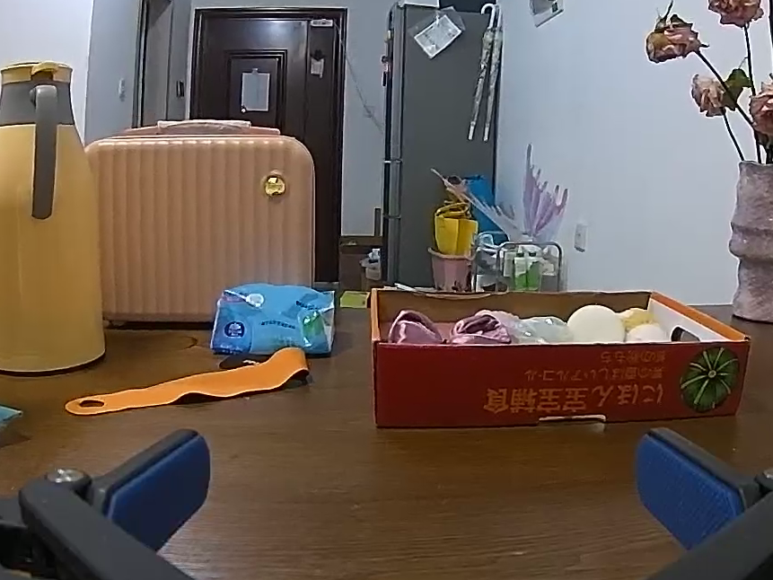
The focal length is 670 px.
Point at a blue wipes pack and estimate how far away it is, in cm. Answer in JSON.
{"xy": [272, 320], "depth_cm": 70.3}
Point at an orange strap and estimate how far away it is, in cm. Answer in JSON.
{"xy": [187, 386], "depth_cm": 58.1}
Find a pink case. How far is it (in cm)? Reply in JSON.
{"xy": [200, 229], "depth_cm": 77.8}
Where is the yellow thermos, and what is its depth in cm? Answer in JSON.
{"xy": [34, 220], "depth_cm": 56.1}
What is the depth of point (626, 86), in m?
1.908
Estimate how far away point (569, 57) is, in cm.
238.6
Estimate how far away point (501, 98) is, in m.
3.320
